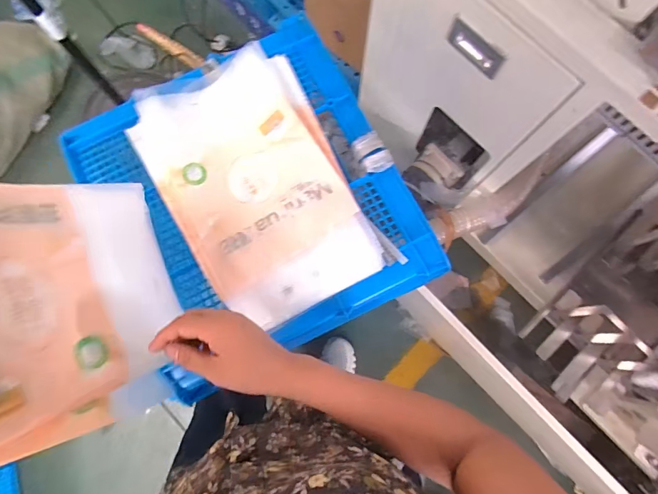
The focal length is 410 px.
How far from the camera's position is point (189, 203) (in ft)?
2.098

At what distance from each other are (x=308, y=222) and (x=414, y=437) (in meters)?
0.347

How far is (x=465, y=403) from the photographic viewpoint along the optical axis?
4.299ft

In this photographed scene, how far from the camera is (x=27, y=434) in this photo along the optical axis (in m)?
0.366

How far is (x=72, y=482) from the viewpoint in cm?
126.9

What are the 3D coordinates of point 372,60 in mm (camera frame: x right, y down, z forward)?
(107, -457, 992)

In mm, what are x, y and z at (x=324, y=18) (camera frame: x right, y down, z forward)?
(-13, -632, 1125)

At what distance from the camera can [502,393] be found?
3.924 feet

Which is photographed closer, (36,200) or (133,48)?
(36,200)

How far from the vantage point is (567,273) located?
3.900ft

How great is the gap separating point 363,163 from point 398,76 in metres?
0.389

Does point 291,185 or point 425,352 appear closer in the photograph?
point 291,185

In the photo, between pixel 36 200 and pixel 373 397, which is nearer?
pixel 373 397

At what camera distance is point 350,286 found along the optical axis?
64.0 centimetres

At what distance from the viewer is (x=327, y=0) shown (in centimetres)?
109.1

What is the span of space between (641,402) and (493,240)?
0.559 meters

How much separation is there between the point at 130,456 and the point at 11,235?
1.152 m

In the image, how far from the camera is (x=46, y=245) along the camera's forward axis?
43.8cm

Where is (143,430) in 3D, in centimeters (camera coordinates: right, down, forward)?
(-59.4, 58.7, 130.0)

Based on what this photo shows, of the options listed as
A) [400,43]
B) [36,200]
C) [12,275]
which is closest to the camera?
[12,275]

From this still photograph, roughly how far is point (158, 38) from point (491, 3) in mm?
1309

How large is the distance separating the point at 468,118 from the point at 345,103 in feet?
1.039

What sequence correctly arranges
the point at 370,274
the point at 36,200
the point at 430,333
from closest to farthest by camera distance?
1. the point at 36,200
2. the point at 370,274
3. the point at 430,333
